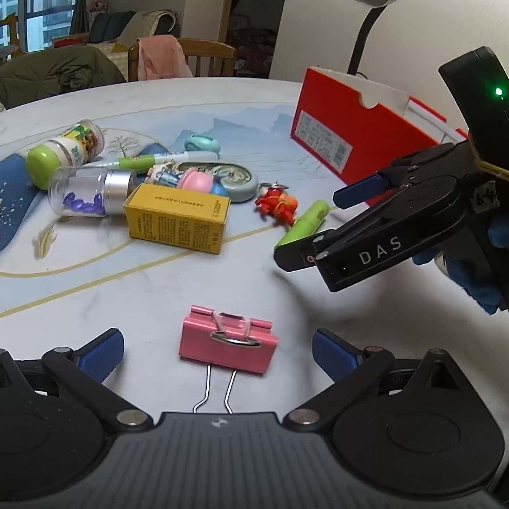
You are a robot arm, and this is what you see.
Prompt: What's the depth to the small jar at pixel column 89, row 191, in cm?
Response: 20.4 centimetres

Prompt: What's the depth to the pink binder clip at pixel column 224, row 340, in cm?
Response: 14.6 centimetres

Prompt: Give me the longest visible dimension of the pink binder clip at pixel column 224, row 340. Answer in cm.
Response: 4.9 centimetres

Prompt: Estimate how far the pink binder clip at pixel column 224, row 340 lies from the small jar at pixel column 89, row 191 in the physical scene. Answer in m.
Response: 0.149 metres

